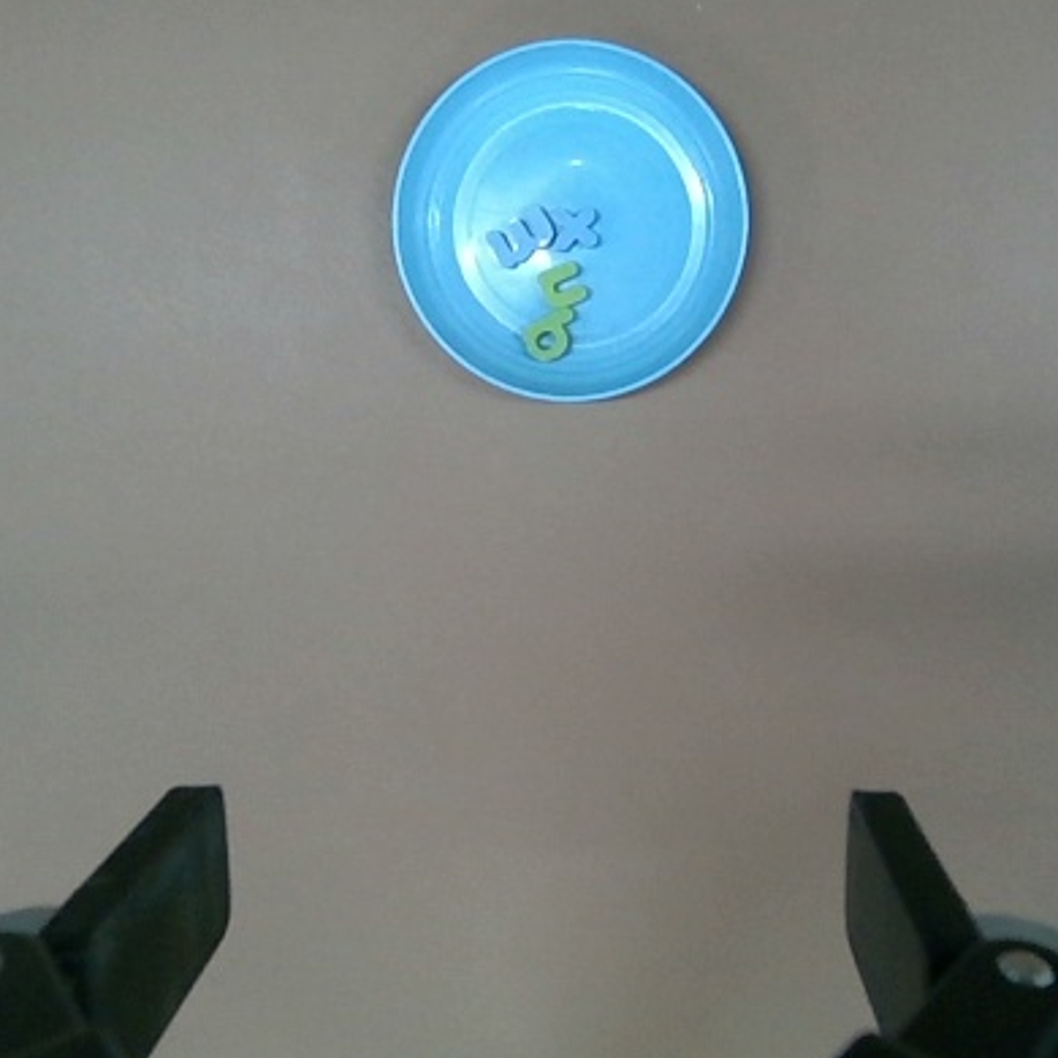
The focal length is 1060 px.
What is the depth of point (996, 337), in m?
0.606
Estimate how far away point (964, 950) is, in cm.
11.3
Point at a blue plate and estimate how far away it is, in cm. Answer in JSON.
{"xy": [462, 134], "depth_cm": 59.2}
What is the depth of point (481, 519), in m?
0.629
